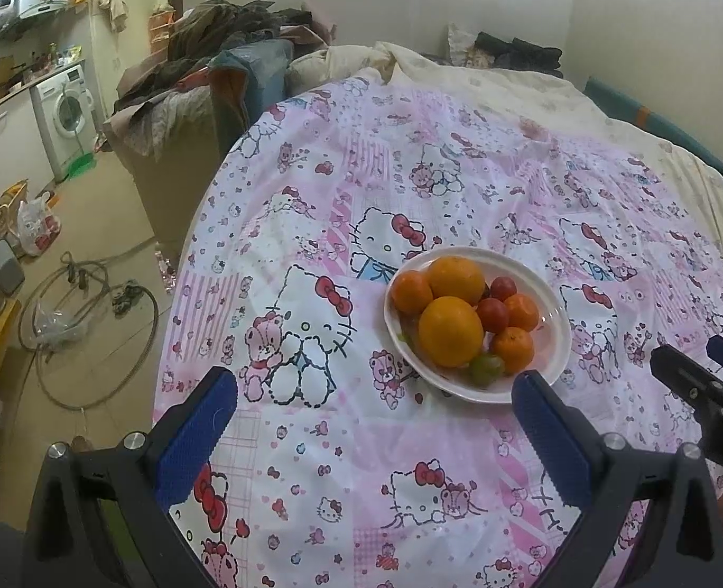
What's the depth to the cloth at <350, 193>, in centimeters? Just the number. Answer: 44.0
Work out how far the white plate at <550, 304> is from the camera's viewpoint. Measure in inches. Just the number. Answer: 12.5
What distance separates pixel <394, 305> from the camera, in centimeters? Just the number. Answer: 31.0
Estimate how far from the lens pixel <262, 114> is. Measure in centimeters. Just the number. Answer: 42.9
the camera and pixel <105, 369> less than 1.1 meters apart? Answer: Yes
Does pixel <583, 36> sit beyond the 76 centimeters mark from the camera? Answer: Yes
